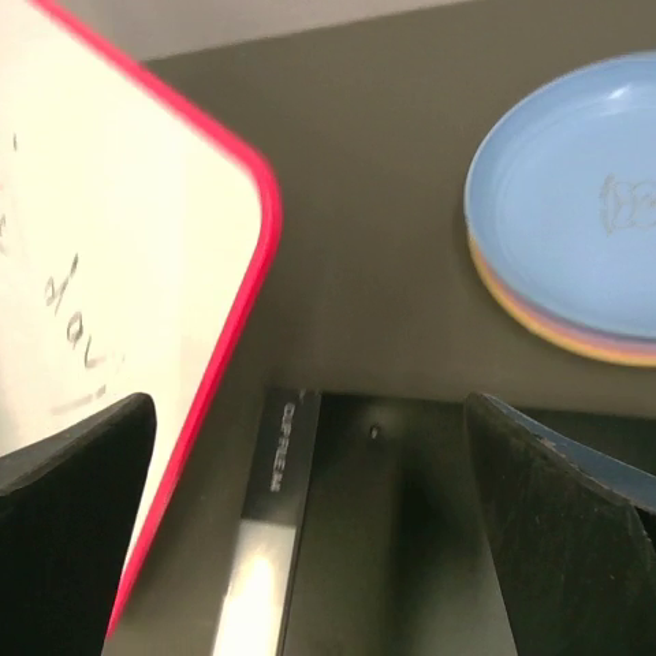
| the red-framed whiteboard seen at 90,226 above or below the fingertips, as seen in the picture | above |
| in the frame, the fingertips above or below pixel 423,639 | above |
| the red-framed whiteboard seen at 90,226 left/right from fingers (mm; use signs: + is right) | -107 |
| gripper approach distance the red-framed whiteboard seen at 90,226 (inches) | 4.8 |
